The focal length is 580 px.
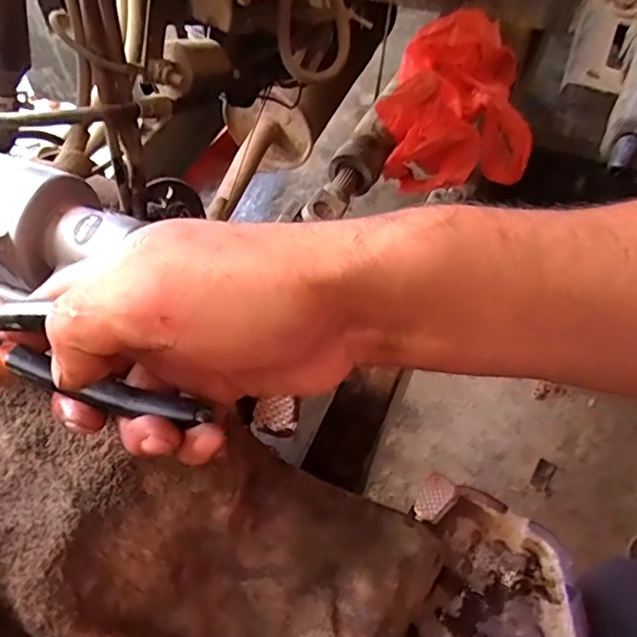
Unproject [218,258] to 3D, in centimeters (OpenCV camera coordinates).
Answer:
(-3.2, -1.9, 18.4)

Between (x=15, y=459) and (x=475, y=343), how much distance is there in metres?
0.218

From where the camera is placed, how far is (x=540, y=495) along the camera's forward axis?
0.787m

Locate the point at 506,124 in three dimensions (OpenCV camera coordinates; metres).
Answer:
(0.181, -0.186, 0.574)

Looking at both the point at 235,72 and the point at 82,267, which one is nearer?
the point at 82,267

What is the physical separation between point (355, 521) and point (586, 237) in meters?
0.269

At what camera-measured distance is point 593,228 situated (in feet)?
0.709

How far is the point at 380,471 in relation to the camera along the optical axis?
2.688 feet

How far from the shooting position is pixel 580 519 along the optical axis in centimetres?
78.8

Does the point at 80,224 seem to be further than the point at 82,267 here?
Yes

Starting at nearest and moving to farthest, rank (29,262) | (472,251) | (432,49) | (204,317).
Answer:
(204,317), (472,251), (29,262), (432,49)

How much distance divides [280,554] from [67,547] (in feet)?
0.583

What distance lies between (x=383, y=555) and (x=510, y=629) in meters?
0.115

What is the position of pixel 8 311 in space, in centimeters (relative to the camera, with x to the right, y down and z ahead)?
(-12.3, -0.3, 22.7)

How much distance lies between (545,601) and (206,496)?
0.280m

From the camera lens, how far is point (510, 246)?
212 millimetres

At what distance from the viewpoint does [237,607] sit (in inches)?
14.49

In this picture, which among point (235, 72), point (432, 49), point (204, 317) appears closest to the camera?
point (204, 317)

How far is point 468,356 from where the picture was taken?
0.230m

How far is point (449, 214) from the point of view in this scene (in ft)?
0.689

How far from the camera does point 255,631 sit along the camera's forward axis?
14.11 inches

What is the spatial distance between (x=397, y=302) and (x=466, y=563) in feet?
1.038

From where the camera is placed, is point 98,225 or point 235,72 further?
point 235,72
